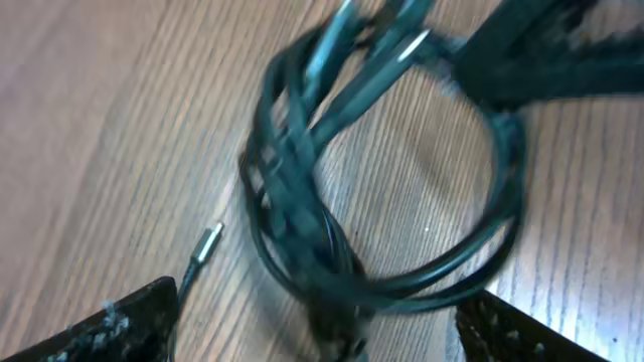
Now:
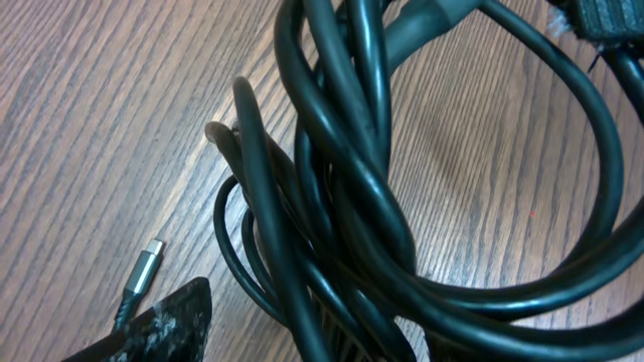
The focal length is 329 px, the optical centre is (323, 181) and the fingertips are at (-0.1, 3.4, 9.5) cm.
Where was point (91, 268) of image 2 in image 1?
[168, 251]
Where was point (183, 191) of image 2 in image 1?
[234, 187]
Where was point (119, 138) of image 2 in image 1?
[181, 149]
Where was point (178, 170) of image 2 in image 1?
[229, 171]
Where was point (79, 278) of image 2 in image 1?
[160, 258]
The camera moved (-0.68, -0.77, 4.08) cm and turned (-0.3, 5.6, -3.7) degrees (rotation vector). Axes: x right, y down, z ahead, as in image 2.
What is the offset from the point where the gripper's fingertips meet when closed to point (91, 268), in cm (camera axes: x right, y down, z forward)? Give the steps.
Match in image 1: (168, 251)
Lens distortion: small, but the parallax is too slight for a reliable depth
Depth by eye ~ 17.7 cm
Right of the camera ~ -12.7 cm
Down from the camera ~ 4.8 cm
From the fingertips = (right, down, depth) - fingertips = (-12.7, 4.8, 17.7) - (-0.1, 3.4, 9.5) = (-12.6, 1.4, 8.2) cm
Between the fingers? no
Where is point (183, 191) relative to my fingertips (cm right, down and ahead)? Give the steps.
Match in image 1: (234, 187)
Lens distortion: small
With the camera's turn undone = (234, 187) rotated by (0.3, -5.6, 3.7) degrees = (198, 178)
Parallax in x = 198 - 183 = 15 px
Pixels from centre = 198 - 323 = -125 px
Depth = (focal length * move right - pixels from centre * move ahead) / parallax = (329 * (-0.68) - (-125) * 4.08) / 15 = (-223.72 - (-510)) / 15 = 286.28 / 15 = 19.1 cm
Right of the camera = (x - centre x) * depth / focal length = (183 - 323) * 19.1 / 329 = -8.1 cm
Down from the camera = (y - centre y) * depth / focal length = (191 - 181) * 19.1 / 329 = 0.6 cm
From the fingertips = (right, down, depth) - fingertips = (-8.1, 0.6, 19.1) - (-0.1, 3.4, 9.5) = (-8.0, -2.8, 9.6) cm
Between the fingers? no
